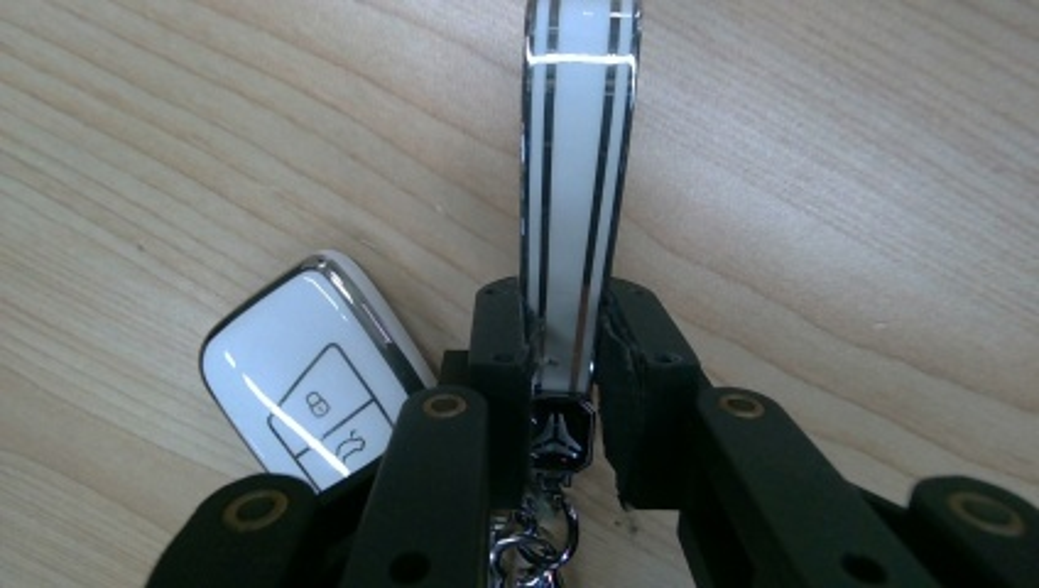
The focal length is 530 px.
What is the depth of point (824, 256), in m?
0.110
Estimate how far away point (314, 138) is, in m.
0.115
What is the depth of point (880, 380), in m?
0.114
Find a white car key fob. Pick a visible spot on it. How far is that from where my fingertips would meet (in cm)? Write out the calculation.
Where the fingertips would meet: at (560, 324), depth ≈ 11.2 cm
White car key fob: at (314, 368), depth ≈ 10.8 cm
Forward = object depth - fingertip depth = 10.8 - 11.2 = -0.4 cm
Right of the fingertips ≈ -5.0 cm
Down from the fingertips ≈ 0.9 cm
Distance = √(forward² + right² + down²) = √((-0.4)² + (-5.0)² + 0.9²) = 5.1 cm
